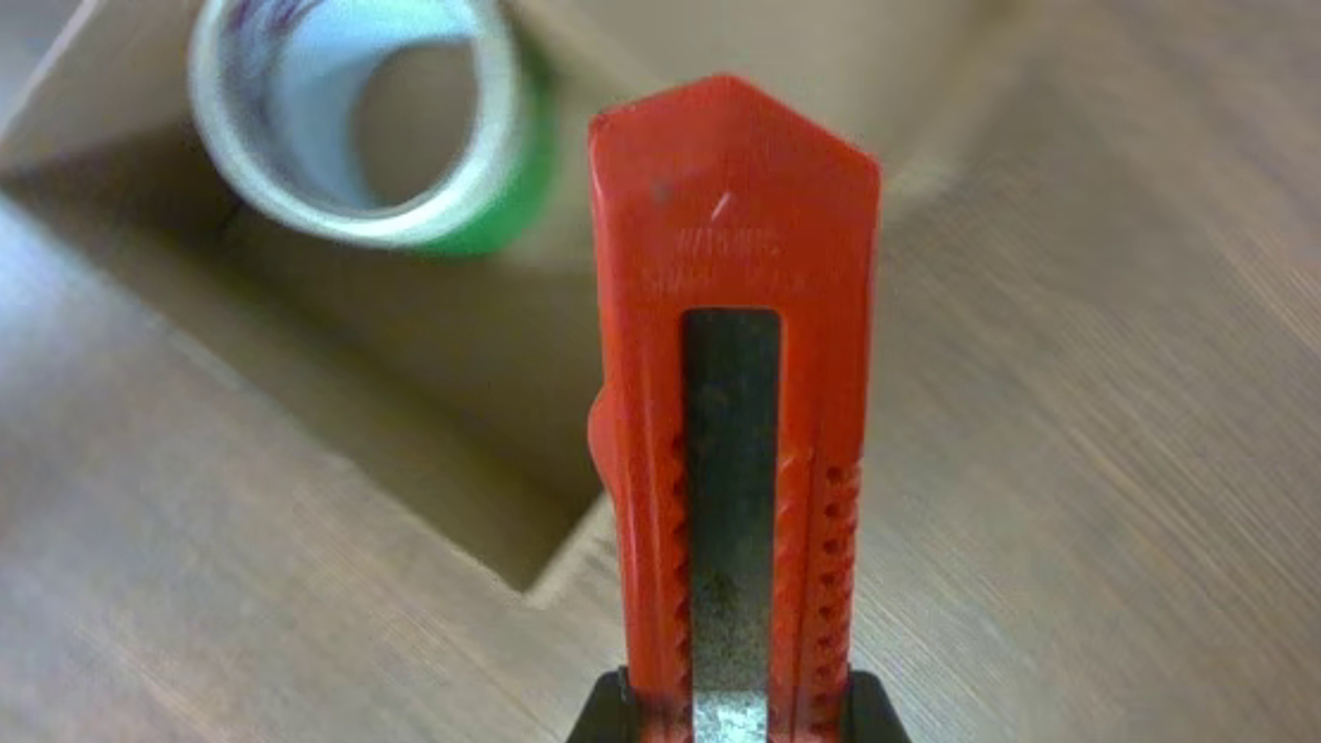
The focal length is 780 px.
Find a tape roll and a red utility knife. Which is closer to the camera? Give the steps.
Tape roll: pixel (286, 55), depth ≈ 25.5 cm
Red utility knife: pixel (731, 191), depth ≈ 6.3 cm
Depths: 6.3 < 25.5
Closer: red utility knife
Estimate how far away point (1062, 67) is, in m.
0.311
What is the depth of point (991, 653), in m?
0.336
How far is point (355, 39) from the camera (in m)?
0.275
